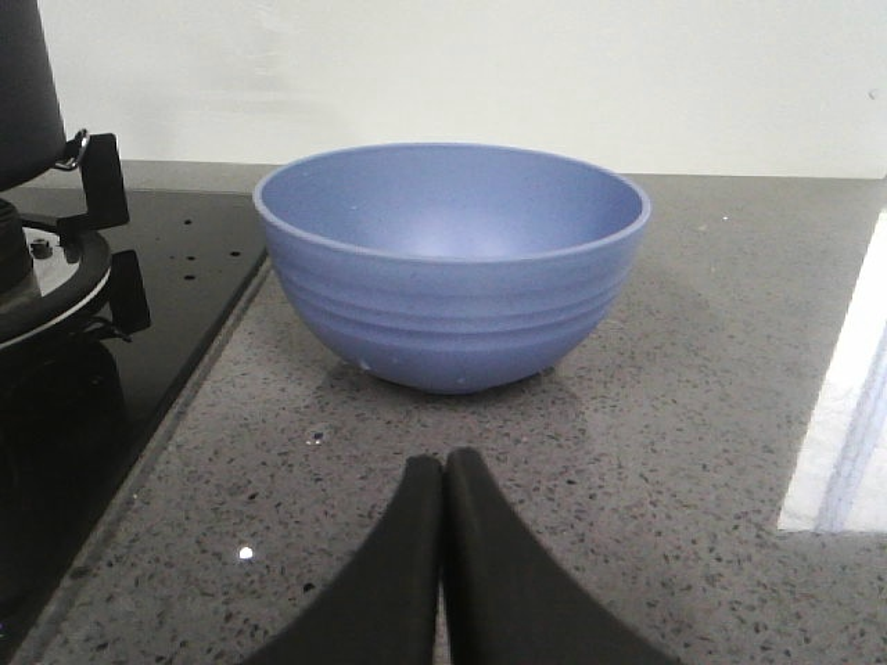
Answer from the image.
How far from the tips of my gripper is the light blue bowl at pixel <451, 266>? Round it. 0.09 m
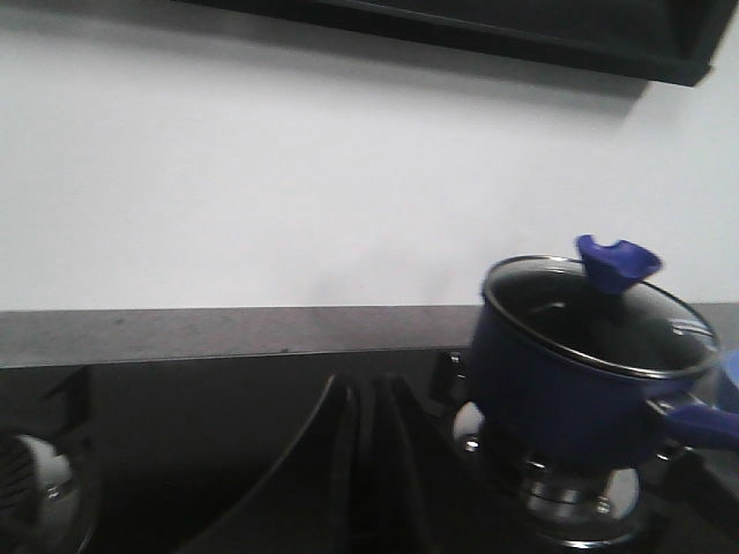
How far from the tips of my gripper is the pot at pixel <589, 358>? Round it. 0.27 m
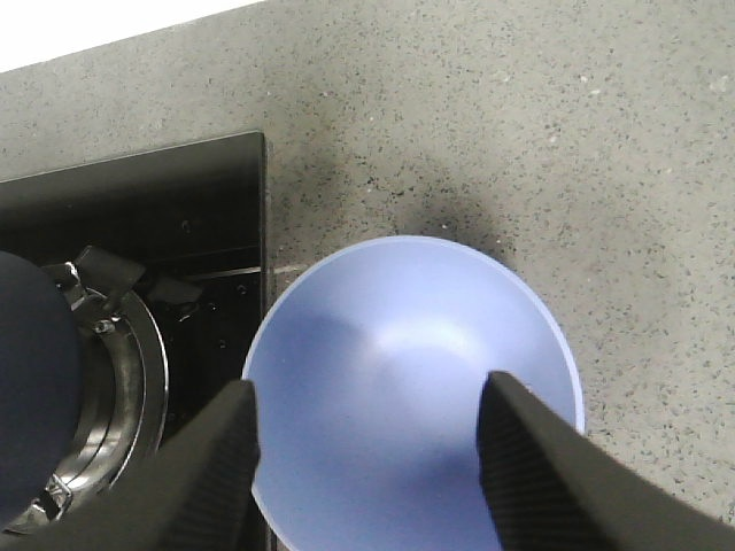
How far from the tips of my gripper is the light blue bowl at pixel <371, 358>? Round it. 0.19 m
